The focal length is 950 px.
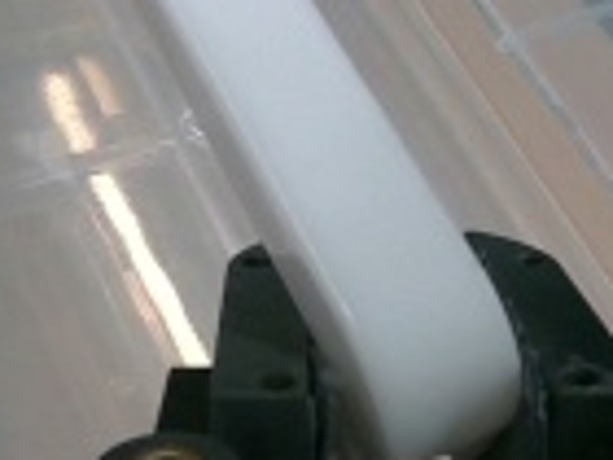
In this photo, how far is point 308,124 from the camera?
8.8 cm

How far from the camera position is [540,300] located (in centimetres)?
8.7

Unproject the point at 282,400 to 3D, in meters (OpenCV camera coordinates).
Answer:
(-0.002, 0.013, 0.072)

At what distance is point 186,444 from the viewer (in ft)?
0.227

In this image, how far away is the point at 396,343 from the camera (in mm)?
78

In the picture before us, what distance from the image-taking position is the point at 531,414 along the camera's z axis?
0.248 ft

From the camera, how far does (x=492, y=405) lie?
0.079 meters

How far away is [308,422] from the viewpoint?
0.072 meters

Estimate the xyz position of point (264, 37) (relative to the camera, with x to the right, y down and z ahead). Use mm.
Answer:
(-4, -19, 93)

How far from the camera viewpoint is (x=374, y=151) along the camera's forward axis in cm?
8.8

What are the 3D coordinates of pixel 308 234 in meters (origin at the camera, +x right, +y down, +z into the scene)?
(0.000, 0.000, 0.083)

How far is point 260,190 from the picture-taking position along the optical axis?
0.086 meters
